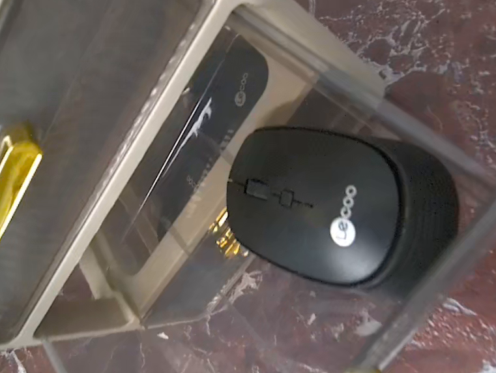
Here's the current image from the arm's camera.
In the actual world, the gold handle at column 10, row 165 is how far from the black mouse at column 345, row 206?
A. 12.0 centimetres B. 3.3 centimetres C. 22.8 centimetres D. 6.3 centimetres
A.

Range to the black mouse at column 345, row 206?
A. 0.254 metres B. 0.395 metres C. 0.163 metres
C.

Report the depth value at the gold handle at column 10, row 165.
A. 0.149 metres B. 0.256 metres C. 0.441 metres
A.

